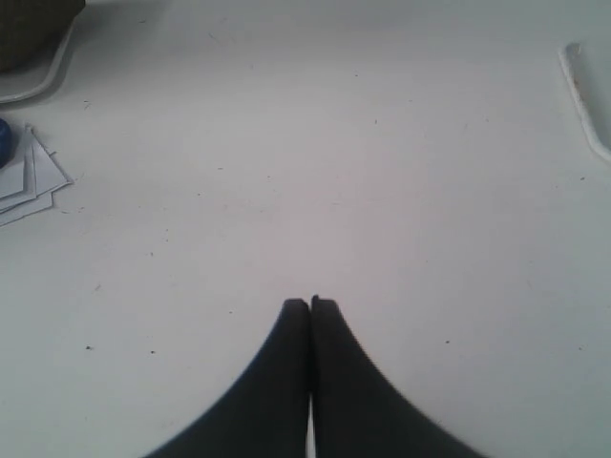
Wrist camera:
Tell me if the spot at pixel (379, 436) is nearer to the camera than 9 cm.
Yes.
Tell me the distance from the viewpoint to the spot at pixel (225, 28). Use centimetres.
54.8
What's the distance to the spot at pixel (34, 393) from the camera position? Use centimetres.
24.5
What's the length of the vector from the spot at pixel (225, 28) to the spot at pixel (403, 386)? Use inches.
17.9
